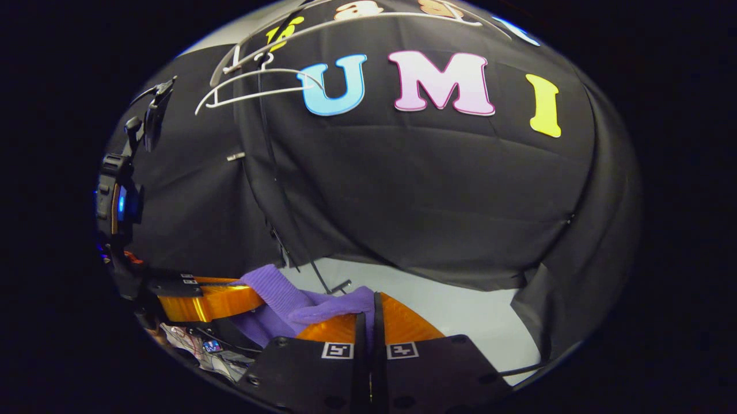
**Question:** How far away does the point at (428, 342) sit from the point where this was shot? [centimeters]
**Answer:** It's 6 centimeters away.

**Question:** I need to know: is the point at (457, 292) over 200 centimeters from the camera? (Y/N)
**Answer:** N

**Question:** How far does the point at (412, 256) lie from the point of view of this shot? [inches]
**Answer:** I'd estimate 34 inches.

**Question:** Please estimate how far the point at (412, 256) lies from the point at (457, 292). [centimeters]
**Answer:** I'd say 36 centimeters.

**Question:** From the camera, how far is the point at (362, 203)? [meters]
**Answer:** It's 0.80 meters away.

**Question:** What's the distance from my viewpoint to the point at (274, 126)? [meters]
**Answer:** Maybe 0.76 meters.

